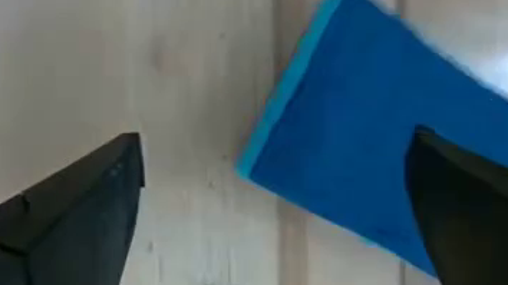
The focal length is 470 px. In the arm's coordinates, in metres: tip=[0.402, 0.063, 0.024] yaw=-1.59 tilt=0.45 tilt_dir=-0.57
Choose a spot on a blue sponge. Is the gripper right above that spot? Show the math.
Blue sponge: pixel (369, 86)
Spot straight below the gripper: (255, 149)
Error right in the picture ≈ 0.032 m
Error up in the picture ≈ 0.019 m
Picture right, in the arm's axes = (cos(yaw), sin(yaw)) = (cos(-1.59), sin(-1.59)) = (-0.019, -1.000)
Picture up, in the arm's axes = (-sin(yaw), cos(yaw)) = (1.000, -0.019)
Move = error right × picture right + error up × picture up = 0.032 × (-0.019, -1.000) + 0.019 × (1.000, -0.019) = (0.018, -0.032) m
Goal = tip + move = (0.402, 0.063) + (0.018, -0.032) = (0.420, 0.031) m
Distance to move = √(0.018² + (-0.032)²) = 0.037 m
Lined up (within 0.02 m)? 0.037 ≥ 0.02, so no
